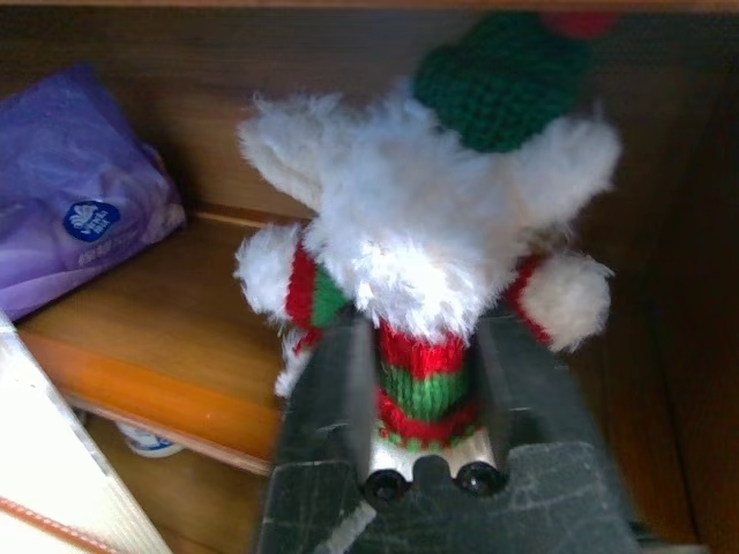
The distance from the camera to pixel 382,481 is 64 mm.
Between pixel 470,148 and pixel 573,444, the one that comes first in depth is pixel 573,444.
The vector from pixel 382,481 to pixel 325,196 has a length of 55 mm.
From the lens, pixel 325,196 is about 94 mm away.
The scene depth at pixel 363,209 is 86 mm.
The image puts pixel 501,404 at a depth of 71 mm.
